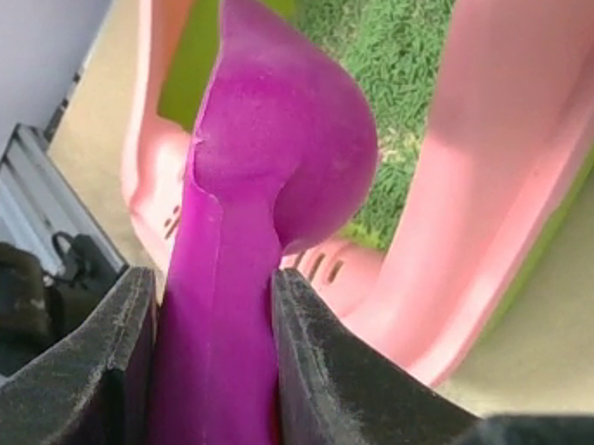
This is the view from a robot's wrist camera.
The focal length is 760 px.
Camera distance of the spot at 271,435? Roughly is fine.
11 centimeters
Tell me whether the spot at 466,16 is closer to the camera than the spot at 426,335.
Yes
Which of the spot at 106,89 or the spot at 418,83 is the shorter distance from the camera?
The spot at 418,83
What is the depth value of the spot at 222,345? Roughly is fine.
12 centimeters
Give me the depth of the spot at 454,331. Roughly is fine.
32 centimeters
